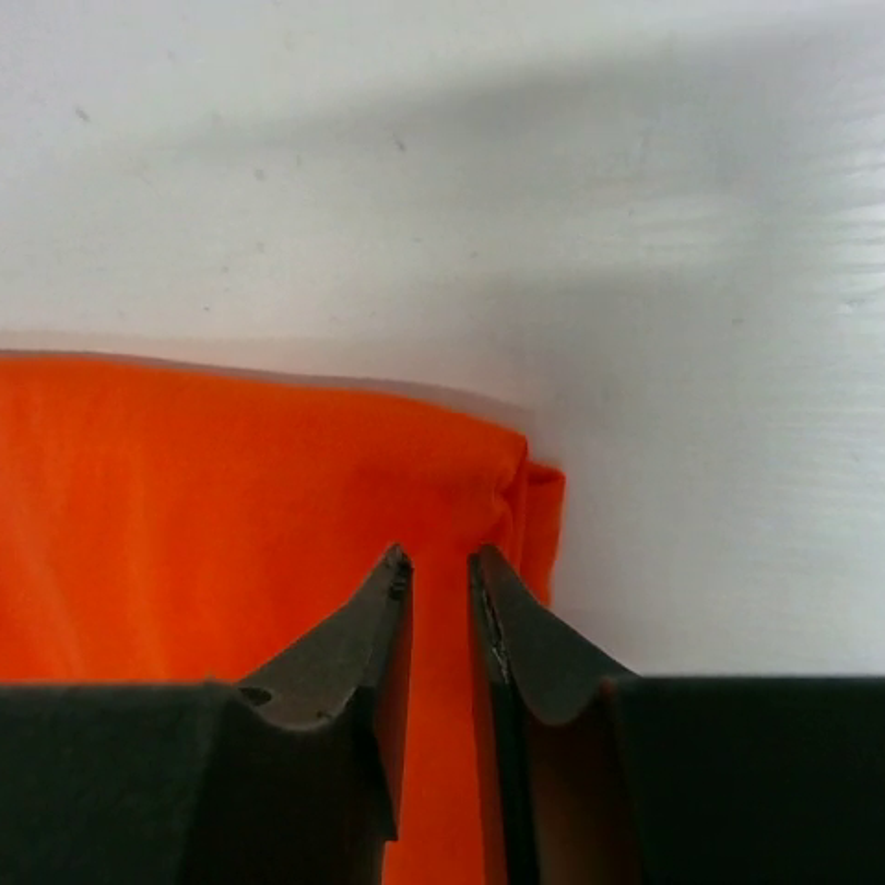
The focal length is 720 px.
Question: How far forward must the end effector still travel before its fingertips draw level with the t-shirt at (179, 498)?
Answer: 0.049 metres.

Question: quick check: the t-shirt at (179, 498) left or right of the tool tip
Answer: Left.

